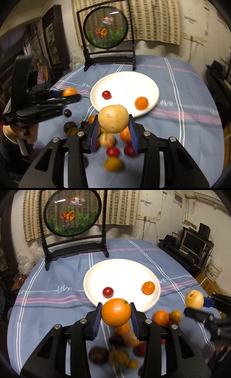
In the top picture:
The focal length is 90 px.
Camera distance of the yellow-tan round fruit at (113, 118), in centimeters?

9 cm

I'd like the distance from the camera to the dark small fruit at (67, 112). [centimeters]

29 cm

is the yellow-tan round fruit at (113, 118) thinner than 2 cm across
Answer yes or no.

no

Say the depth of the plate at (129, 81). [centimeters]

39 cm

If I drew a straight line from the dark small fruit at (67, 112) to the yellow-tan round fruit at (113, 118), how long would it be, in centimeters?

27 cm

